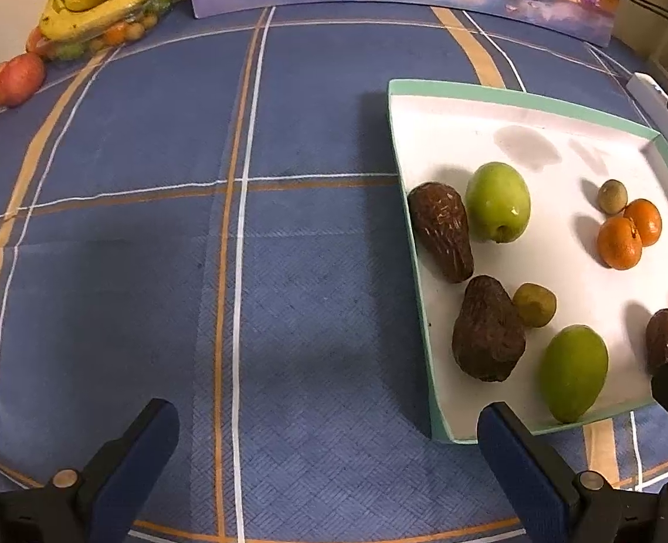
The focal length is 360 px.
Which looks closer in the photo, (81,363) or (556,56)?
(81,363)

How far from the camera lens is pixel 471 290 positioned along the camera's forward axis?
170 millimetres

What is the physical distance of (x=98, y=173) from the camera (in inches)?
9.09

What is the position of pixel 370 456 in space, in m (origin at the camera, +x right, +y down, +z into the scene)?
(0.018, 0.086, 0.152)

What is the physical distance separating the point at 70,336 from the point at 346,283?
0.173m

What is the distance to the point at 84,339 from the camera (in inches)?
6.90

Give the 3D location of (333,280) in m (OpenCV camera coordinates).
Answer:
(0.000, 0.005, 0.191)

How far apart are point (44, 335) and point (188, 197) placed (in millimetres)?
136

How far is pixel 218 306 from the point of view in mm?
185

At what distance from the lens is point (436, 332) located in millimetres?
176

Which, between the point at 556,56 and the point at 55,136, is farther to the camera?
the point at 556,56

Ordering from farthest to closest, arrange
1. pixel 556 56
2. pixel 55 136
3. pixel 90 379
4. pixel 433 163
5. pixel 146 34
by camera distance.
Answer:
1. pixel 146 34
2. pixel 556 56
3. pixel 55 136
4. pixel 433 163
5. pixel 90 379

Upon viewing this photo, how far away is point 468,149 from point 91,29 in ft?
1.483

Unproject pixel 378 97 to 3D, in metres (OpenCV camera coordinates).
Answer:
(0.035, -0.134, 0.253)

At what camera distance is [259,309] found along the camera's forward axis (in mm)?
185

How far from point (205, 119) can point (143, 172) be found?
6.2 centimetres

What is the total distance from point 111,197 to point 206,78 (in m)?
0.137

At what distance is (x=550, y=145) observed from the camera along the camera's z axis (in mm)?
238

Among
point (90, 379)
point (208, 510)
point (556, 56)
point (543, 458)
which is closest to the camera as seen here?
point (543, 458)

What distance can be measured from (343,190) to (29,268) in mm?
237

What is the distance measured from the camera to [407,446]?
6.05 inches

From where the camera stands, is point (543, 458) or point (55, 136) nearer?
point (543, 458)

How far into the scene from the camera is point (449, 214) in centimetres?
17.4
